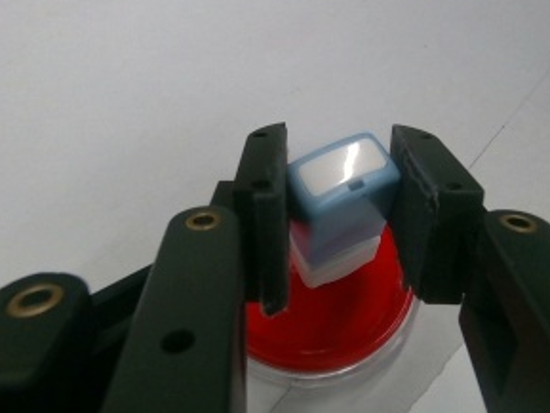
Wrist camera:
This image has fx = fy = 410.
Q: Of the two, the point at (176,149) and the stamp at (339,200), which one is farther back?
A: the point at (176,149)
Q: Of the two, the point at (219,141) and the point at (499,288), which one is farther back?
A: the point at (219,141)
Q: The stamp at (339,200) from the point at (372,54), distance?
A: around 15.5 cm
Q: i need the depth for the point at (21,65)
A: around 20.3 cm
